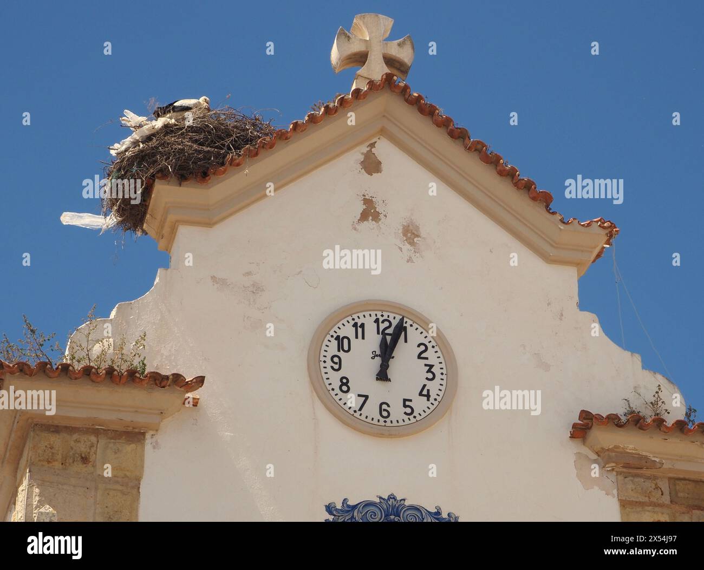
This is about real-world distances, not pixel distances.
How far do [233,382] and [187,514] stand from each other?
1.24 meters

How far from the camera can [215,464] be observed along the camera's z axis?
40.8 ft

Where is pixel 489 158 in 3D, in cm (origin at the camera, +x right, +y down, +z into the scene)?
(124, -114, 1430)

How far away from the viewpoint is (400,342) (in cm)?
1333

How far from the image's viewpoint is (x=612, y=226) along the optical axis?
1435 centimetres

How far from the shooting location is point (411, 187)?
14.3 meters

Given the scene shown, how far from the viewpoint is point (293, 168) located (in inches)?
555

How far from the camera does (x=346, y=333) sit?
13.3 meters

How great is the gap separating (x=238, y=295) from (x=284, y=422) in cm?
121

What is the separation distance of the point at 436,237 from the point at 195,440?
300 centimetres

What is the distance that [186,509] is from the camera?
12156 mm

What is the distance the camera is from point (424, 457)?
42.2 ft

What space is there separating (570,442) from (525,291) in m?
1.50

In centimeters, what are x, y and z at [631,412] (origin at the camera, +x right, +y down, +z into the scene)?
(236, 108, 1347)

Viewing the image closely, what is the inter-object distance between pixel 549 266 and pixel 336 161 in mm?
2130

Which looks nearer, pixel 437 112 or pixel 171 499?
pixel 171 499

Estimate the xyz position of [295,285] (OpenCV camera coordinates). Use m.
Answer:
(-0.48, 0.00, 13.43)

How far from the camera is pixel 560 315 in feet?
45.7
